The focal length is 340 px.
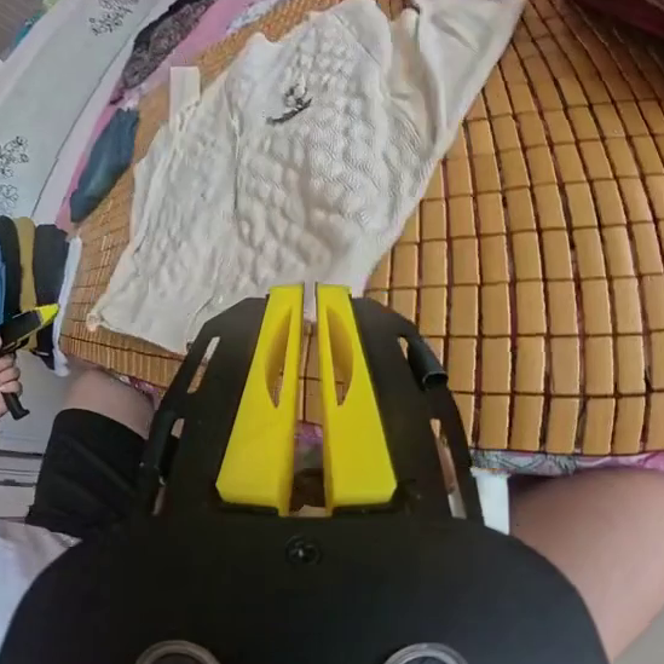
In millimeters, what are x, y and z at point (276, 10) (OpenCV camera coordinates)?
(-110, -691, 517)

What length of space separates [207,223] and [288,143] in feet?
0.472

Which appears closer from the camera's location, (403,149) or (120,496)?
(403,149)

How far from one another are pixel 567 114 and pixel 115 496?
2.086 ft

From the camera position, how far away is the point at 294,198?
0.332 meters

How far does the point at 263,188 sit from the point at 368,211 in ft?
0.488

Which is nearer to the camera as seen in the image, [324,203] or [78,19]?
[324,203]

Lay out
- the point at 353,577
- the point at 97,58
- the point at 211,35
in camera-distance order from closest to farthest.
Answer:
1. the point at 353,577
2. the point at 211,35
3. the point at 97,58

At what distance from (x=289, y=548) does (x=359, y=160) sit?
0.321m

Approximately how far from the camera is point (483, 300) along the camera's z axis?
0.761 feet

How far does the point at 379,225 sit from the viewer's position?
274mm

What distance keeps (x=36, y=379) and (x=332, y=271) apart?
55.39 inches

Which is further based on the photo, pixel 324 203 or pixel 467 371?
pixel 324 203

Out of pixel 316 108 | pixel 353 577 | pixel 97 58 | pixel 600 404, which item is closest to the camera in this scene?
pixel 353 577

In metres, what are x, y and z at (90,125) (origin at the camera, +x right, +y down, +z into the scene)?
(-0.978, -0.810, 0.982)

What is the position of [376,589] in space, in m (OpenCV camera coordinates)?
(0.007, 0.040, 0.044)

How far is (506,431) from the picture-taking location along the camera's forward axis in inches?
8.29

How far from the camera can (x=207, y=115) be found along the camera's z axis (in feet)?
1.613

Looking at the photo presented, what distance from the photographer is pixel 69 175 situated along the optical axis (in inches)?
37.87

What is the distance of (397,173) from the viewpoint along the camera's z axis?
274 millimetres

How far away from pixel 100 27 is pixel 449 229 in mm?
1813

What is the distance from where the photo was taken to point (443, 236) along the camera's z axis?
10.04 inches

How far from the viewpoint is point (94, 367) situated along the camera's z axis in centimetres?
54.4
